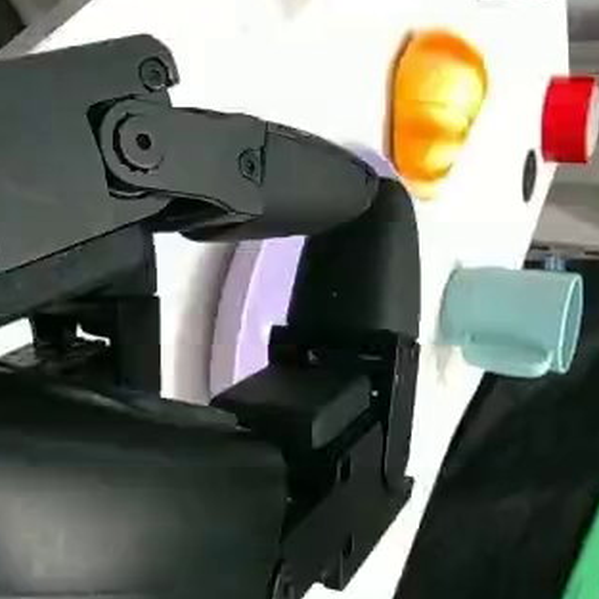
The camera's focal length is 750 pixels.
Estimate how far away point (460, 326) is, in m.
0.58
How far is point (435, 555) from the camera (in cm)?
101.7
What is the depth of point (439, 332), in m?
0.59
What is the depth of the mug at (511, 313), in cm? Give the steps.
True size ≈ 8.3 cm
Opposite edges: (508, 376), (514, 269)
Size in the image = √((514 - 508)² + (376 - 269)²) = 107 px
Distance = focal length · true size / size in the image = 750 · 8.3 / 107 = 58.2 cm
